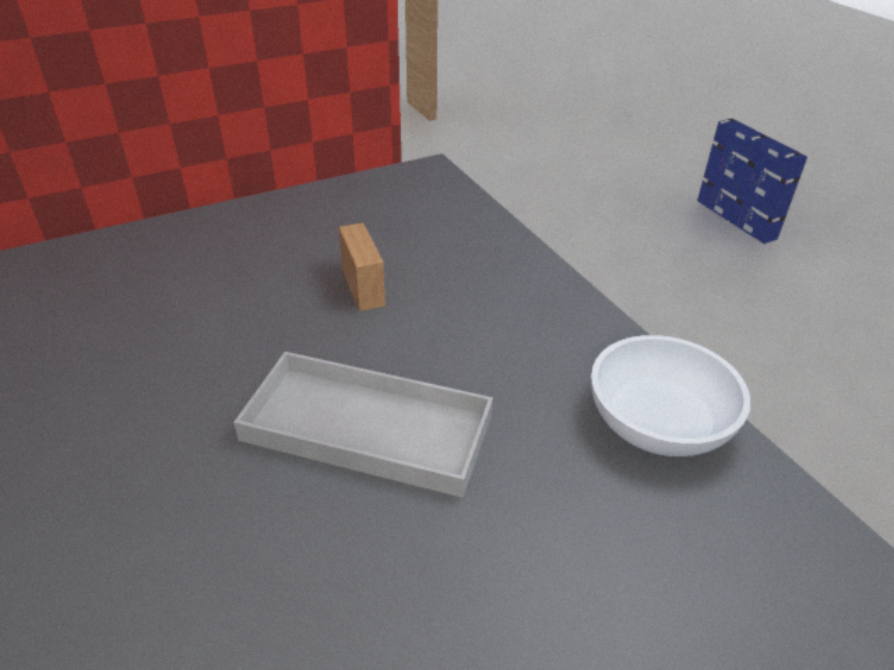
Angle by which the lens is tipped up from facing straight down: 50°
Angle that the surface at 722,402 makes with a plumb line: 33°
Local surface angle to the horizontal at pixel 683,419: 0°
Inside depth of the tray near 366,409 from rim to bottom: 1.6 centimeters
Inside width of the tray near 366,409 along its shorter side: 7.2 centimeters
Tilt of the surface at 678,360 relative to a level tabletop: 65°
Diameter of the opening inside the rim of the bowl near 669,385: 10.0 centimeters
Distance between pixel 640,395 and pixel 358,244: 26.3 centimeters
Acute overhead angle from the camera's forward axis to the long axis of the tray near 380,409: 74°
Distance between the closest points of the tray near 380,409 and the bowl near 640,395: 7.0 centimeters
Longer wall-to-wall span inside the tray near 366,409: 15.9 centimeters
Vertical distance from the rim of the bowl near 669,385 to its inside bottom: 2.8 centimeters
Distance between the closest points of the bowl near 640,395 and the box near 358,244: 19.3 centimeters
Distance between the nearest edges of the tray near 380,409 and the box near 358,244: 8.5 centimeters
